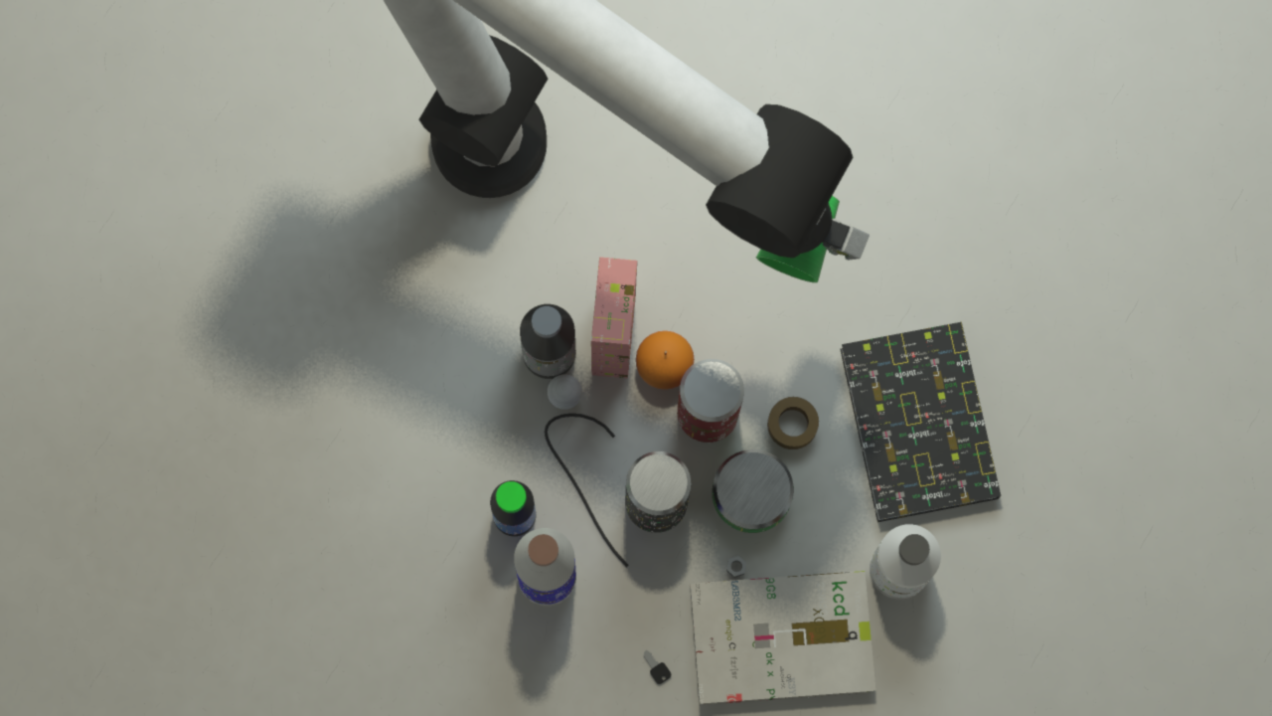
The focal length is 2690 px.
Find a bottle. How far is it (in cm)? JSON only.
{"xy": [546, 567], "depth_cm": 265.4}
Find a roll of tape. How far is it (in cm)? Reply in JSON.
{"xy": [794, 406], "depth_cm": 284.9}
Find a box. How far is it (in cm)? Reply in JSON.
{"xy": [613, 317], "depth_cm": 272.4}
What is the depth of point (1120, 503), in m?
2.850
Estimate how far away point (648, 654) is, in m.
2.805
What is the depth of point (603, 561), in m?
2.830
